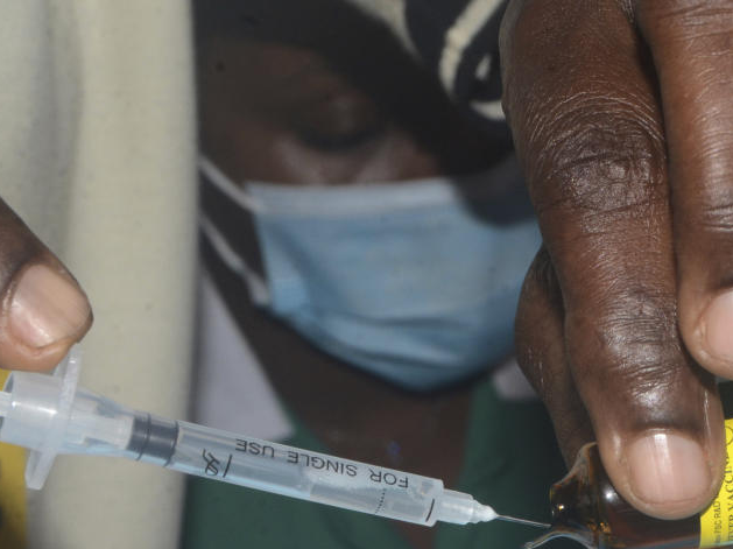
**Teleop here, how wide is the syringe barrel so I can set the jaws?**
7 mm.

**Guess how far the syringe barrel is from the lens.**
207 mm.

